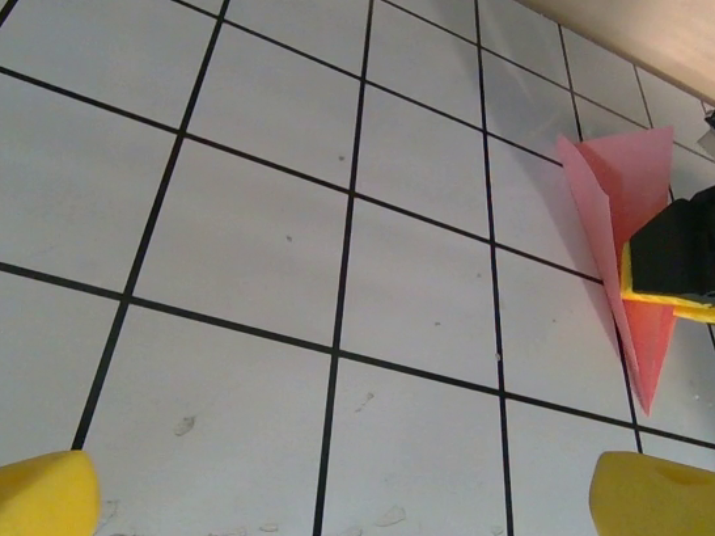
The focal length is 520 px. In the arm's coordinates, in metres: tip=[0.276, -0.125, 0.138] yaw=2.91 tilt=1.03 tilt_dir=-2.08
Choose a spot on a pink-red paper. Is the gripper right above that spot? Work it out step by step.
Pink-red paper: pixel (618, 174)
Spot straight below the gripper: (199, 526)
Offset right in the image: about 0.275 m
Offset up in the image: about 0.249 m
Image right, in the arm's axes = (cos(yaw), sin(yaw)) = (cos(2.91), sin(2.91)) = (-0.973, 0.230)
Image up, in the arm's axes = (-sin(yaw), cos(yaw)) = (-0.230, -0.973)
Move = offset right * image right + offset up * image up = 0.275 * (-0.973, 0.230) + 0.249 * (-0.230, -0.973) = (-0.325, -0.179) m
Target = tip + move = (0.276, -0.125) + (-0.325, -0.179) = (-0.049, -0.304) m
Distance to move = sqrt((-0.325)^2 + (-0.179)^2) = 0.371 m
Lined up (within 0.02 m)? 0.371 >= 0.02, so no
